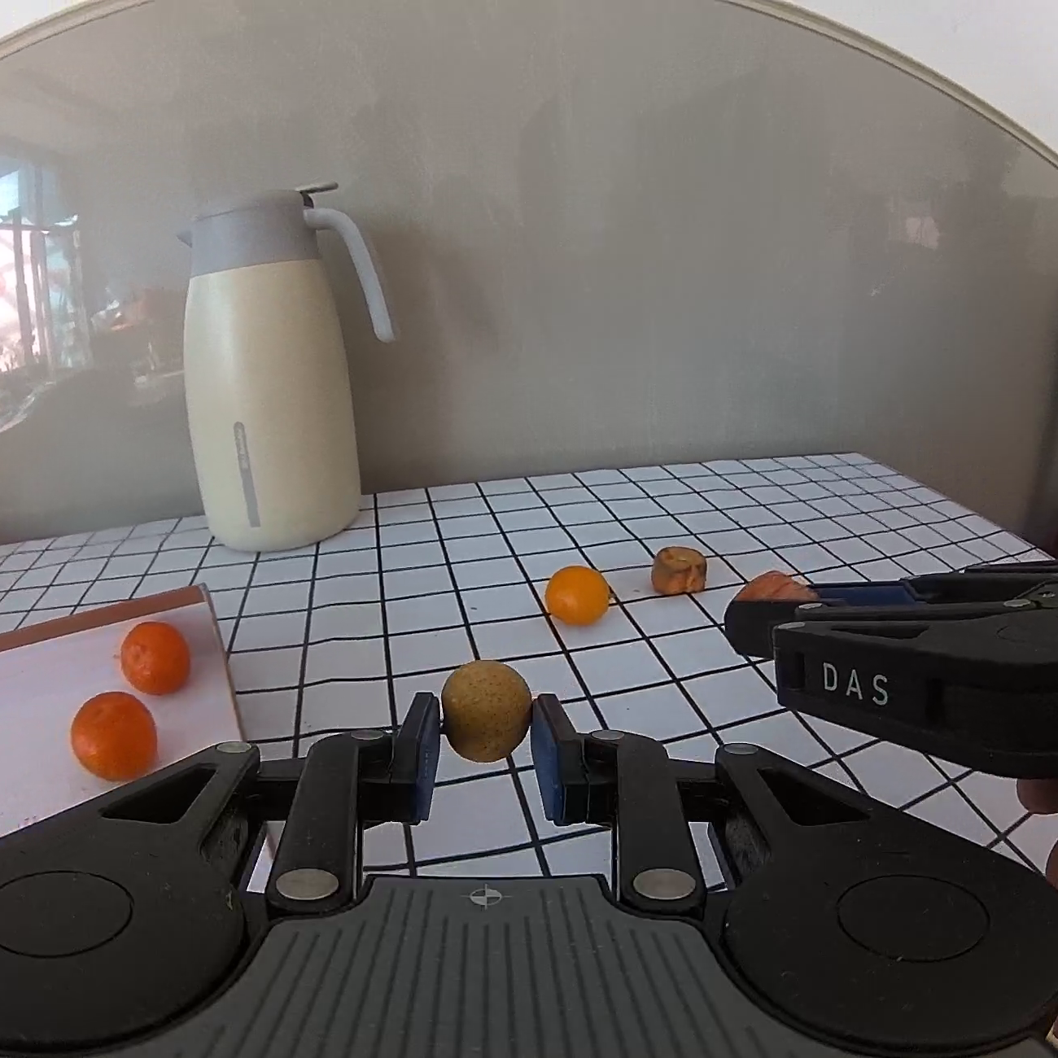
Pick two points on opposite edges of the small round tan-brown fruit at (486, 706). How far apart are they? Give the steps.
True size ≈ 2.5 cm
Opposite edges: (486, 660), (486, 762)
Size in pixels = 762 - 660 = 102 px
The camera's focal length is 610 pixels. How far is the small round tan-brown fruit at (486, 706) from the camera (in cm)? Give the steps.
Distance = focal length * true size / size in pixels = 610 * 2.5 / 102 = 15.0 cm
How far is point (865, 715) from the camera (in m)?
0.099
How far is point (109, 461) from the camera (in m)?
0.518
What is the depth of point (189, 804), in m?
0.081
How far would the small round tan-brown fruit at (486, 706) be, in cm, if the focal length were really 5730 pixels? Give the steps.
Distance = focal length * true size / size in pixels = 5730 * 2.5 / 102 = 140.4 cm
